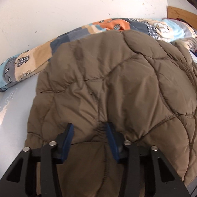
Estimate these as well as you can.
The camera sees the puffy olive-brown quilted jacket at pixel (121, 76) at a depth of 12 cm.
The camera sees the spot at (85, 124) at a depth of 12 cm.
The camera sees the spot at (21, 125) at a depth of 24 cm.
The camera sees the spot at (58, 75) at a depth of 14 cm.
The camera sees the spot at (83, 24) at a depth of 65 cm.
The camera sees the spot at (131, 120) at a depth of 10 cm.
